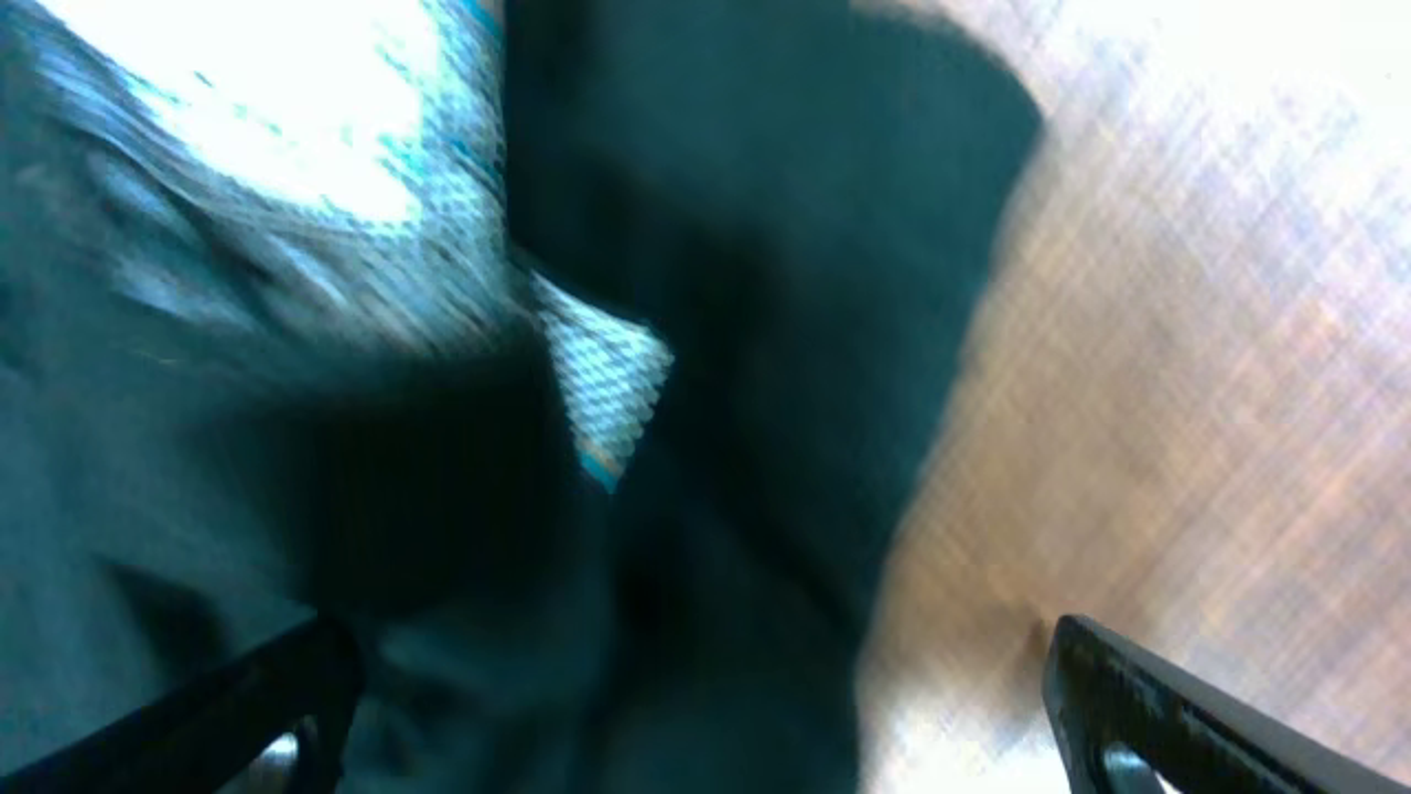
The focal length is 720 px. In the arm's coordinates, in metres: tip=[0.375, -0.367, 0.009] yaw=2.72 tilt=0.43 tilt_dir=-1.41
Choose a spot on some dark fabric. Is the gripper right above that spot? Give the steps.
Dark fabric: at (772, 144)
Where the gripper would land: (724, 610)
Offset right in the picture ≈ 0.007 m
Offset up in the picture ≈ 0.068 m
Picture right, in the arm's axes = (cos(yaw), sin(yaw)) = (cos(2.72), sin(2.72)) = (-0.912, 0.409)
Picture up, in the arm's axes = (-sin(yaw), cos(yaw)) = (-0.409, -0.912)
Move = offset right × picture right + offset up × picture up = 0.007 × (-0.912, 0.409) + 0.068 × (-0.409, -0.912) = (-0.034, -0.059) m
New position = tip + move = (0.375, -0.367) + (-0.034, -0.059) = (0.341, -0.426) m
Length of the move = √((-0.034)² + (-0.059)²) = 0.068 m
Lined up (within 0.02 m)? 0.068 ≥ 0.02, so no
